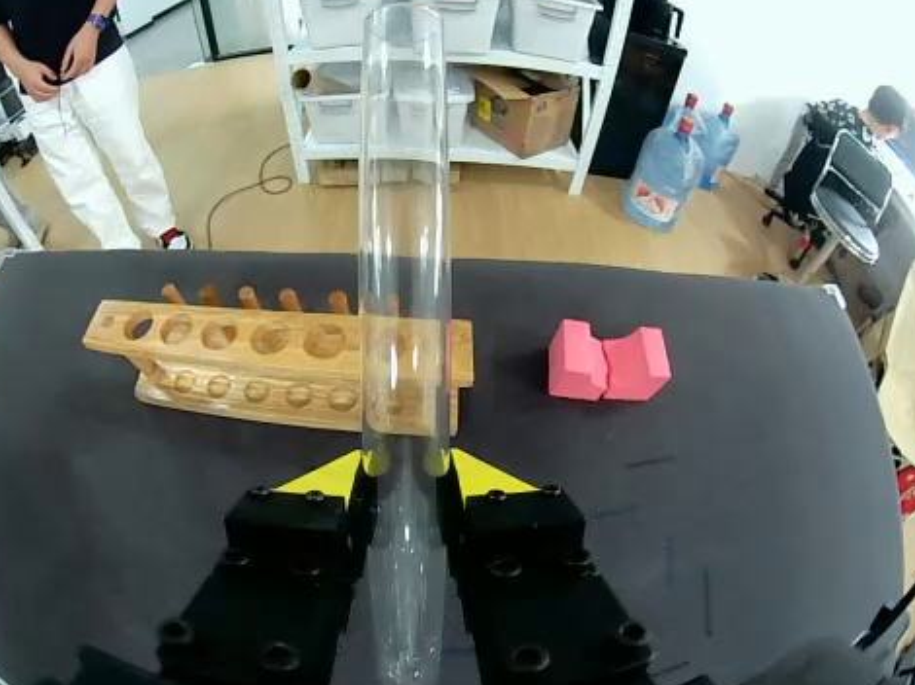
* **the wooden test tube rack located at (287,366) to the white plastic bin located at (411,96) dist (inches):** 5.8
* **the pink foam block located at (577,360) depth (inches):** 10.1
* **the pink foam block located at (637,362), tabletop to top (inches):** 1.5
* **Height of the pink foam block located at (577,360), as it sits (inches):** 1.5
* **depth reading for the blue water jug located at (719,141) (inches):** 57.3
